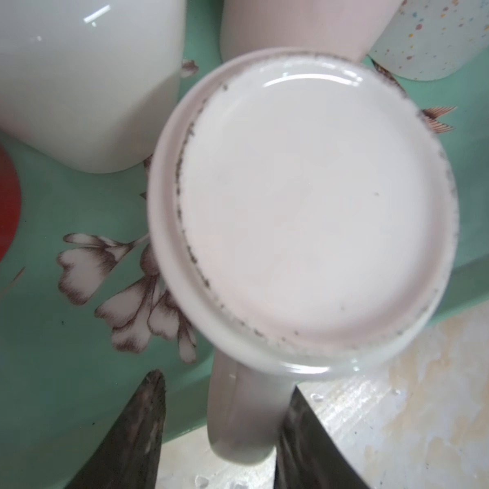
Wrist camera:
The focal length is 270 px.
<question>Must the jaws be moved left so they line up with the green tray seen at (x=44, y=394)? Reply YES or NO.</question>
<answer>YES</answer>
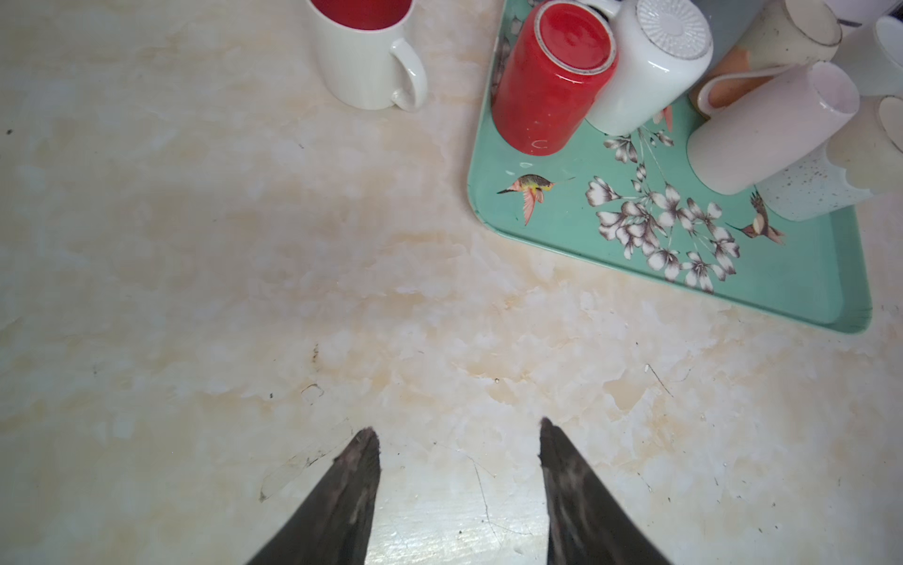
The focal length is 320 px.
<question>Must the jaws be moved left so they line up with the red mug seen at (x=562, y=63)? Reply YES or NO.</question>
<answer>NO</answer>
